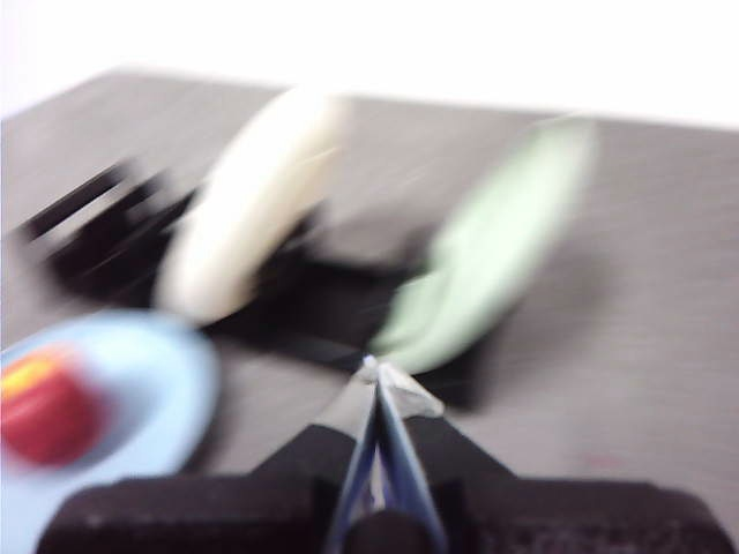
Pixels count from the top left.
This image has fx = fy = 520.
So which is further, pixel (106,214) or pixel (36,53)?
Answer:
pixel (36,53)
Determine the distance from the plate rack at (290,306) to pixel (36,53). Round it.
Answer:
0.78 meters
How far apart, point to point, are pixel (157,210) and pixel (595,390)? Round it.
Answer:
0.41 meters
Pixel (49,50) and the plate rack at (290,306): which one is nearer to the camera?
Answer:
the plate rack at (290,306)
